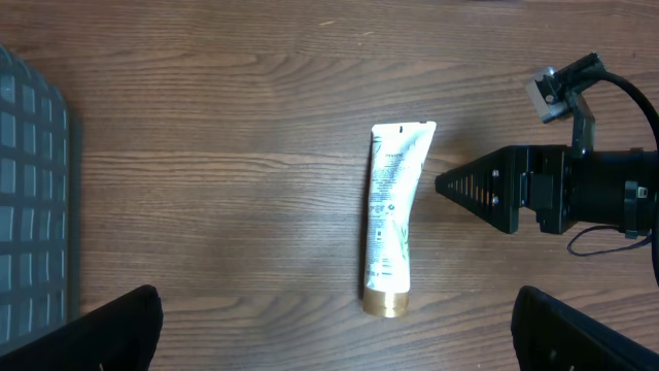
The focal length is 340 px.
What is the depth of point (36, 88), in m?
0.297
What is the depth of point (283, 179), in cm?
39.1
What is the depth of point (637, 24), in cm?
45.7
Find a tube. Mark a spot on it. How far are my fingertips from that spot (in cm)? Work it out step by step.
Where the fingertips would meet: at (327, 304), depth ≈ 9.5 cm
Tube: at (402, 139), depth ≈ 37.3 cm
Forward = object depth - fingertip depth = 37.3 - 9.5 = 27.8 cm
Right of the fingertips ≈ 8.0 cm
Down from the fingertips ≈ -8.6 cm
Distance = sqrt(forward^2 + right^2 + down^2) = sqrt(27.8^2 + 8.0^2 + (-8.6)^2) = 30.2 cm
